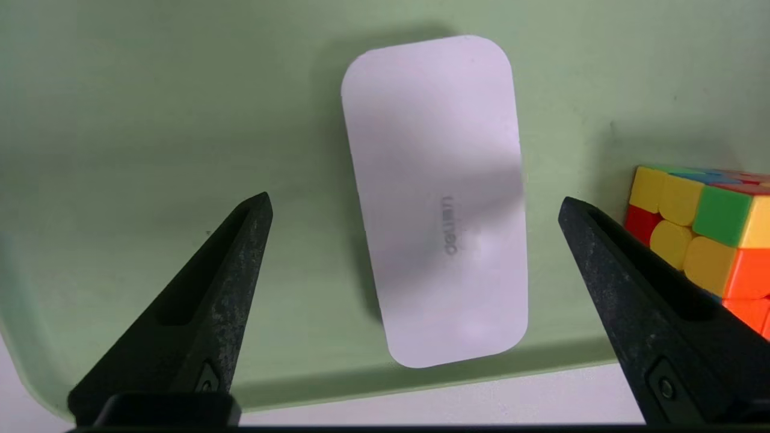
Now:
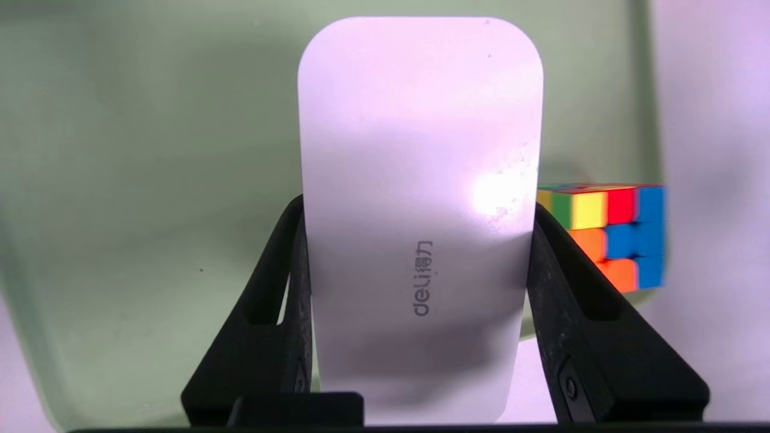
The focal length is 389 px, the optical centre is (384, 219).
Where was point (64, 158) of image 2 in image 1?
[27, 67]
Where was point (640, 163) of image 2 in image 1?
out of view
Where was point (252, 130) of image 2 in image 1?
[280, 50]
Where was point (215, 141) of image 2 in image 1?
[229, 61]
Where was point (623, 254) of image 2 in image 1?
out of view
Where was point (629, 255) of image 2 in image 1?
out of view
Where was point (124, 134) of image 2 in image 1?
[107, 40]
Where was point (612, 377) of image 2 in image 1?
on the gripper
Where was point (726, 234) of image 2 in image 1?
out of view
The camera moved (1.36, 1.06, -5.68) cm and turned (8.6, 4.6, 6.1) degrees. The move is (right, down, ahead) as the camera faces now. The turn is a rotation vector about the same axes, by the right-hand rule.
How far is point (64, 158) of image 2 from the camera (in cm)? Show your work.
In image 1: (27, 67)
Lens distortion: small
With the camera's turn undone = (27, 67) rotated by (-8.6, -4.6, -6.1) degrees = (-31, 163)
Disparity in x = -31 − 64 = -95 px
Pixels from centre = -31 − 384 = -415 px
Depth = (focal length × move right − pixels from centre × move ahead) ÷ disparity = (389 × 1.36 − (-415) × (-5.68)) ÷ (-95) = (529.04 − 2357.2) ÷ (-95) = -1828.16 ÷ (-95) = 19.2 cm
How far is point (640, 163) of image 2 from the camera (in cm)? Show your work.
In image 1: out of view, so can't triangulate
Depth by eye ≈ 25.8 cm
